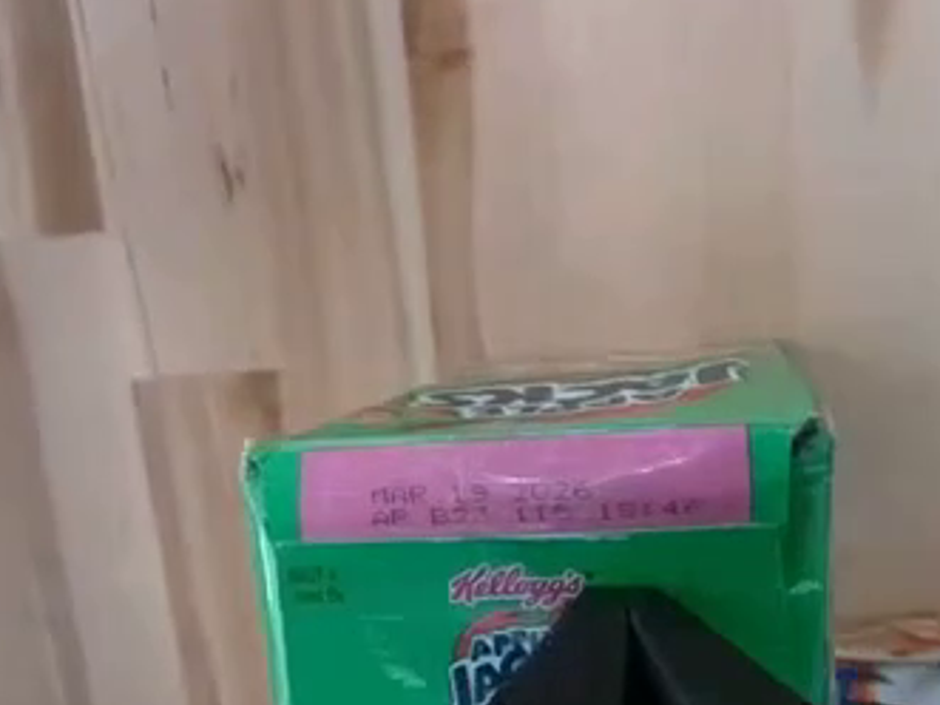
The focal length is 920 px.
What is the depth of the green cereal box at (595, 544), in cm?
11.4
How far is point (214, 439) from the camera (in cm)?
25.3
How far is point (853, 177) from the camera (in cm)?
20.9
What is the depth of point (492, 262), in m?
0.228
